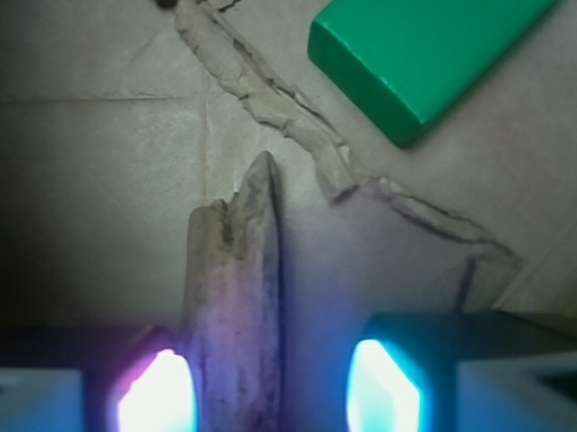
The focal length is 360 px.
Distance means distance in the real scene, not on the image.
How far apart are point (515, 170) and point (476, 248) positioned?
0.017 meters

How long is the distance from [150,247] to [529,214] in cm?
7.4

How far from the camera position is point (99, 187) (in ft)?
0.203

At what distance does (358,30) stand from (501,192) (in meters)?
0.042

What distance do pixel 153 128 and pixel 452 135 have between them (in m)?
0.057

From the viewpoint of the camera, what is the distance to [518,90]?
0.072m

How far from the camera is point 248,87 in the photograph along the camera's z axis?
0.065 m

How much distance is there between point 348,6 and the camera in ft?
0.189

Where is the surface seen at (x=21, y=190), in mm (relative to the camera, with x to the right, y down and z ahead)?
(-49, -5, 60)

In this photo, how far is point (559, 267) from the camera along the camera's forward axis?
2.86 inches

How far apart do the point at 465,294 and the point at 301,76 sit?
0.052 metres

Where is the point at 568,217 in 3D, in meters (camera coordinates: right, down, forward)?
(0.058, 0.000, 0.073)

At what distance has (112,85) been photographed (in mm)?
62

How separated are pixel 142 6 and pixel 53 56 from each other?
0.75 inches

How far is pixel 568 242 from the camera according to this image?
73mm

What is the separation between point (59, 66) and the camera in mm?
61

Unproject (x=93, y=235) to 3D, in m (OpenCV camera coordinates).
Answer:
(-0.036, 0.003, 0.062)

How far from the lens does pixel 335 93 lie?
0.068m
